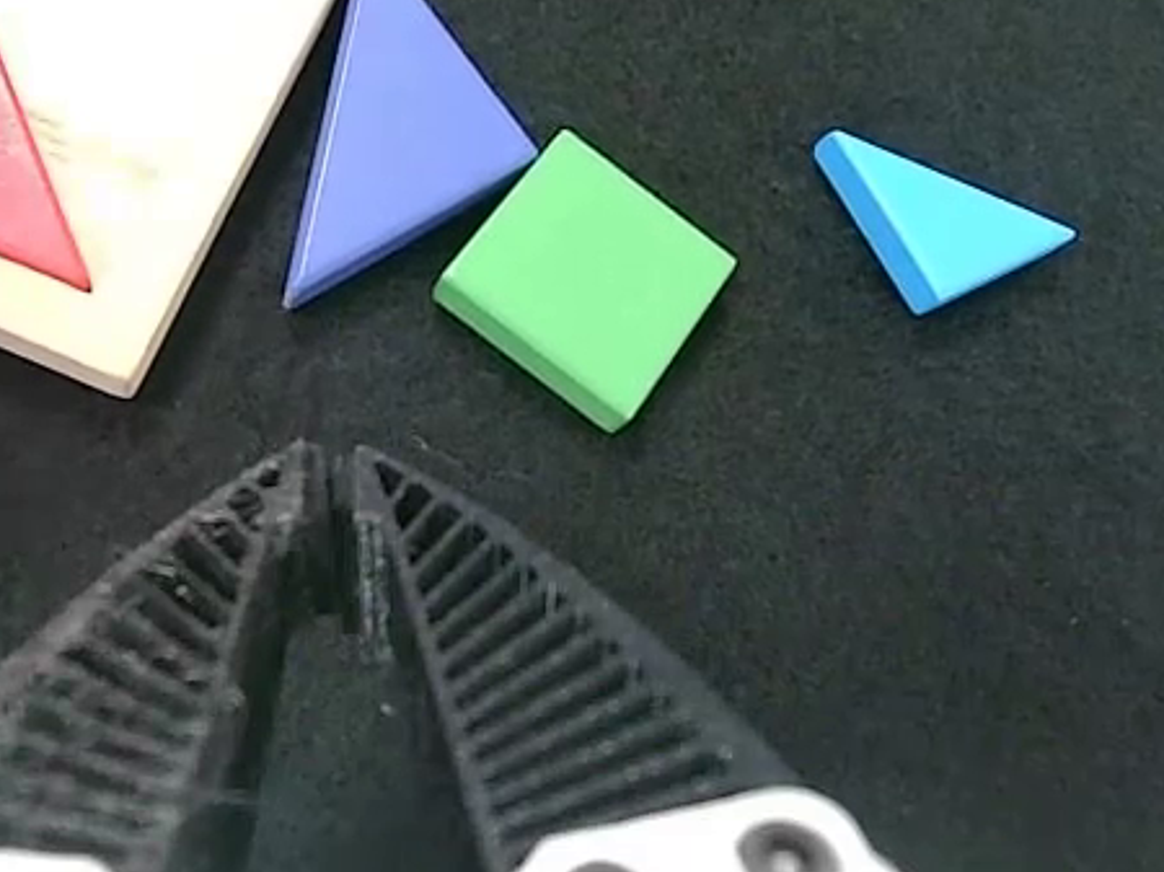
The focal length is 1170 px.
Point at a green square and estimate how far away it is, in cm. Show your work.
Position in the image: (591, 275)
Edges: (494, 210), (679, 351)
Apparent span = √((679 − 494)² + (351 − 210)²) = 233 px
True span ≈ 3.5 cm
Distance from the camera = focal length × true span / apparent span = 1170 × 3.5 / 233 = 17.6 cm
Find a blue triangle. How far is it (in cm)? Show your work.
Position in the image: (929, 221)
Edges: (900, 297), (951, 178)
Apparent span = √((951 − 900)² + (297 − 178)²) = 129 px
True span ≈ 2.3 cm
Distance from the camera = focal length × true span / apparent span = 1170 × 2.3 / 129 = 20.9 cm
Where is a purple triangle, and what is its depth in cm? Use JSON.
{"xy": [391, 128], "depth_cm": 18.2}
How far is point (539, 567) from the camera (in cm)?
11.4
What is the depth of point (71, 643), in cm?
10.3
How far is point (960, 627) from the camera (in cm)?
18.2
